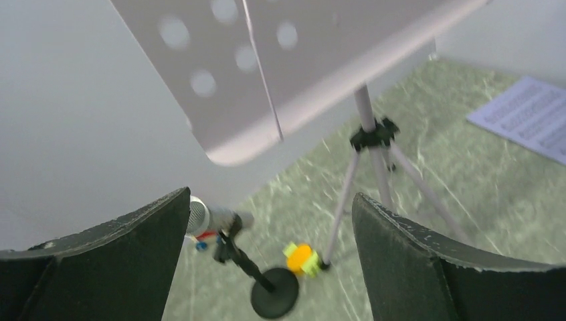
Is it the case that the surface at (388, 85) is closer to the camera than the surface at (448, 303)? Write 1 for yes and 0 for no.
0
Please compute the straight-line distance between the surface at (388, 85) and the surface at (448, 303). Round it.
38 inches
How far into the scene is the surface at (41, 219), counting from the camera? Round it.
24 inches
